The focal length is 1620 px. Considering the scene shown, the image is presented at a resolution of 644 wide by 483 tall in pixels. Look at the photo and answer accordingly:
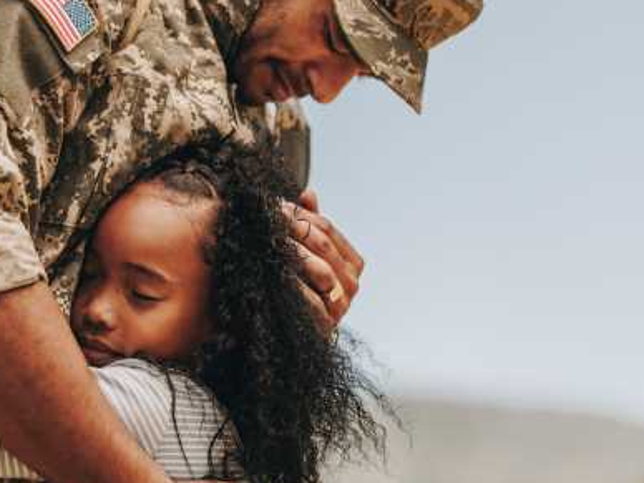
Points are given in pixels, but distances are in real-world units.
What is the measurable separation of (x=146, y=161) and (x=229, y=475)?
526mm

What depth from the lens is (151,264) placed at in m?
2.59

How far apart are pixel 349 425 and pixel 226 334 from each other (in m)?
0.28

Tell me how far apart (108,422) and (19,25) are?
23.3 inches

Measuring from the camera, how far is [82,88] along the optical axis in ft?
8.14

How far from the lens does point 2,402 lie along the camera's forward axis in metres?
2.24

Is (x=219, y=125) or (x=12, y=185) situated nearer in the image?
(x=12, y=185)

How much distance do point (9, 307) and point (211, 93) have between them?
69 centimetres

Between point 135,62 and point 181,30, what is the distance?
16 cm

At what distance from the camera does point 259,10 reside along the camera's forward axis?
9.78ft

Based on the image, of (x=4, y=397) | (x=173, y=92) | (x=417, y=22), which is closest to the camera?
(x=4, y=397)

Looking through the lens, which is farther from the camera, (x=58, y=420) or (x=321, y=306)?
(x=321, y=306)

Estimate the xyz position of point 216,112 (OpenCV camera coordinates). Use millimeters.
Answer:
(-180, -221, 2760)

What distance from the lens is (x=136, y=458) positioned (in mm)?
2317

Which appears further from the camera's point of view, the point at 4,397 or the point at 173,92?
the point at 173,92

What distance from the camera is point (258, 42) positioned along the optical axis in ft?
9.79

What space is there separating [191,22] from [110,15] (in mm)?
269

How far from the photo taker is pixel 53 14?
2.38 meters

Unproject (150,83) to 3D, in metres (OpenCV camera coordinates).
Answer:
(-0.28, -0.26, 2.61)

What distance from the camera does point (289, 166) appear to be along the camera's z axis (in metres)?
3.28

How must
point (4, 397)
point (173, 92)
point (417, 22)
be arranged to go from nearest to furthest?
point (4, 397), point (173, 92), point (417, 22)

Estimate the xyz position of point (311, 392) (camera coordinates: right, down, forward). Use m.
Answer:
(-0.02, 0.25, 2.69)

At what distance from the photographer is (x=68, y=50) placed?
7.87 ft
